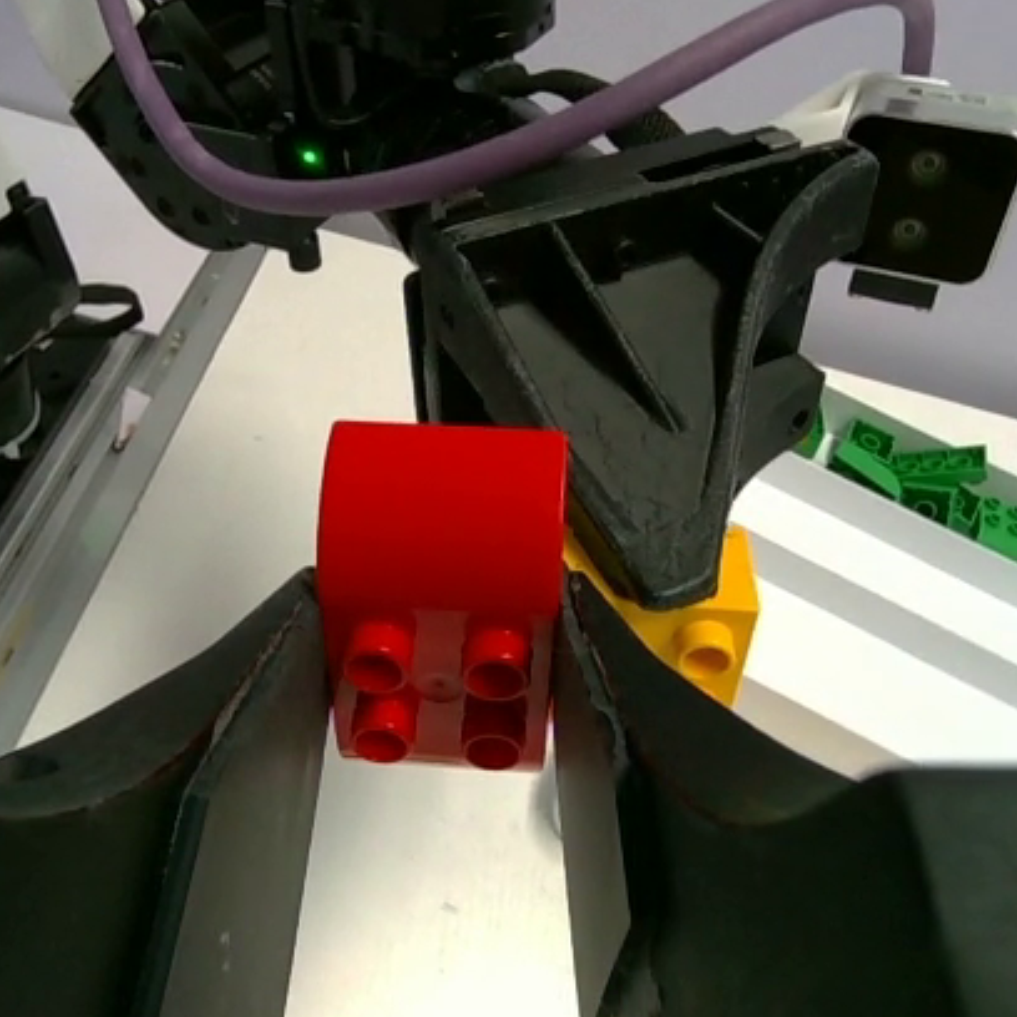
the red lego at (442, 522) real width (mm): 31
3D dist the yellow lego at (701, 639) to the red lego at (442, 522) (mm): 54
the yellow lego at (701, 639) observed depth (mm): 155
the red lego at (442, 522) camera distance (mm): 124
